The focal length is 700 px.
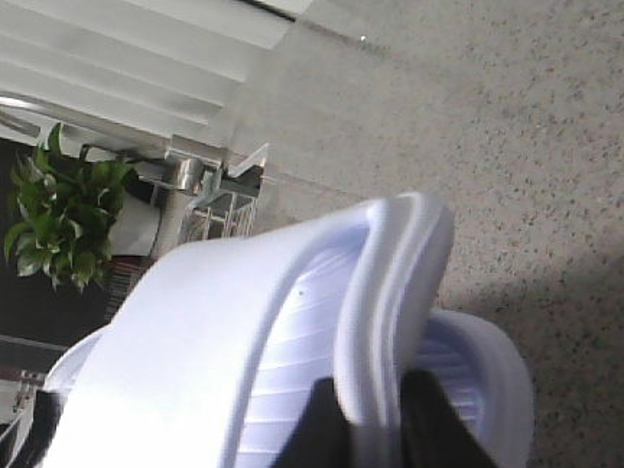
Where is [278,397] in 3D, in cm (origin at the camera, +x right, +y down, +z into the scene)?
(-0.8, 3.9, 16.9)

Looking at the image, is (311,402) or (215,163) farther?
(215,163)

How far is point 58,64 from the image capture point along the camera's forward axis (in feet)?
4.510

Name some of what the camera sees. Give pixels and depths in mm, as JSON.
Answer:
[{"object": "potted plant", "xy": [67, 218], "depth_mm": 1774}, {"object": "metal stand", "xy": [182, 175], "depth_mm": 1222}]

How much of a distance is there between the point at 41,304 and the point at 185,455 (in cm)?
194.3

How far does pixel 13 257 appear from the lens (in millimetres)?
1953

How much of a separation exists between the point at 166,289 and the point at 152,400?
0.113 feet

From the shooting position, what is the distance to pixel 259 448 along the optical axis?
0.168 m

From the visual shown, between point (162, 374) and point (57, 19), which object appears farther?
point (57, 19)

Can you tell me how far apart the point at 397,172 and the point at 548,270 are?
0.723 feet

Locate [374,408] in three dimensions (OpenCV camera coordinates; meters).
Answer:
(0.009, 0.024, 0.099)

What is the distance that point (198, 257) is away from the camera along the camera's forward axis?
20.6 centimetres

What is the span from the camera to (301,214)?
0.741 m

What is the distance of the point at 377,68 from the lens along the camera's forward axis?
641 millimetres

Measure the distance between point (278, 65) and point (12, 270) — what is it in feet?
3.989

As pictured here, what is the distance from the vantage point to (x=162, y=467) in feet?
0.569

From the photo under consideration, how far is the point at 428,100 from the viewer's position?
0.516 m

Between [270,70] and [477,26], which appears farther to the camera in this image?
[270,70]
